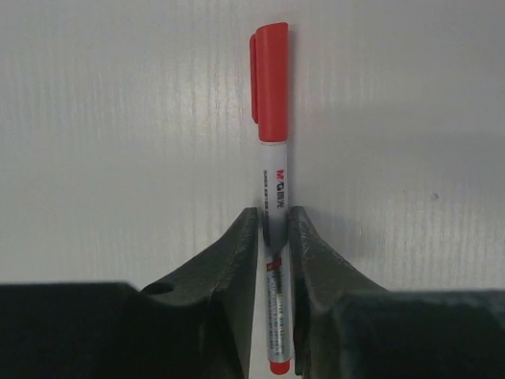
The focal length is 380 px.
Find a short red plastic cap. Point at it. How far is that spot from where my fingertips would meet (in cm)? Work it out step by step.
Where the fingertips would meet: pixel (274, 215), depth ≈ 14.8 cm
Short red plastic cap: pixel (269, 40), depth ≈ 12.7 cm
Forward = object depth − fingertip depth = 12.7 − 14.8 = -2.1 cm
Right of the fingertips ≈ -0.1 cm
Down from the fingertips ≈ -6.3 cm
Straight-line distance = √(forward² + right² + down²) = √((-2.1)² + (-0.1)² + (-6.3)²) = 6.6 cm
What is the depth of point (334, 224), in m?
0.15
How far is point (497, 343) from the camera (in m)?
0.03
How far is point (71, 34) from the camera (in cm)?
14.3
